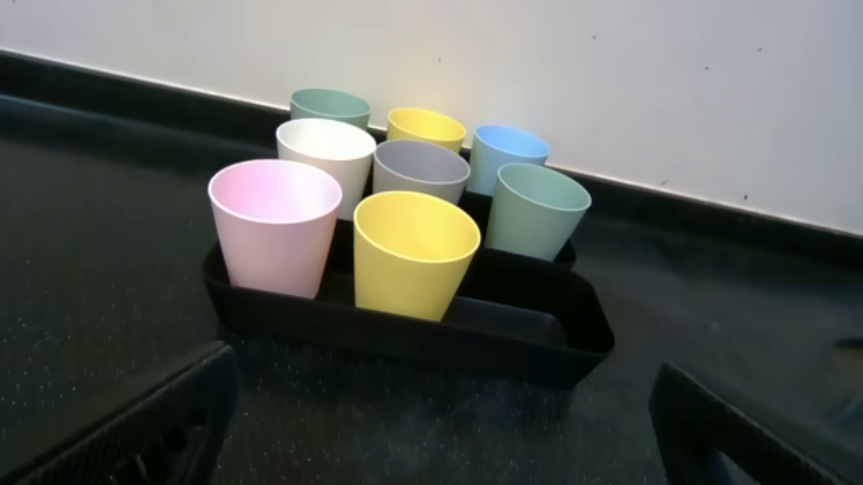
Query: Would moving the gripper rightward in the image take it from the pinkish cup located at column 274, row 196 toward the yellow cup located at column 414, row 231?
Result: yes
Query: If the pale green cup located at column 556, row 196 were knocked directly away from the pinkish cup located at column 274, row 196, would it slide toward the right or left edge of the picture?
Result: right
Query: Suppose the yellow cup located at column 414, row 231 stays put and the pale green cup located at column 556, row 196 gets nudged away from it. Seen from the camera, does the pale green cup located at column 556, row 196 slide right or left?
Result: right
